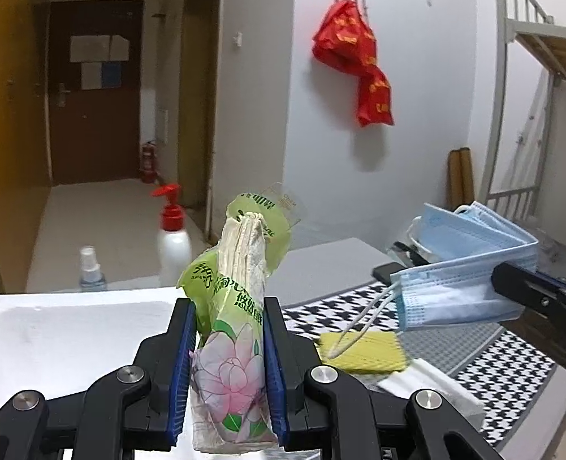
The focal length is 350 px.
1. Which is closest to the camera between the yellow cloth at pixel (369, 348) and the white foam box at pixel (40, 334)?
It's the white foam box.
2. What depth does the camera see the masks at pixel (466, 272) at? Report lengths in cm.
18.9 cm, roughly.
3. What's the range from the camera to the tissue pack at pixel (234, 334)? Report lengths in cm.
Close to 9.0 cm.
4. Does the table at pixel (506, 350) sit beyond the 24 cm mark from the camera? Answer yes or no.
Yes
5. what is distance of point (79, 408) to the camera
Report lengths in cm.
It's roughly 6.4 cm from the lens.
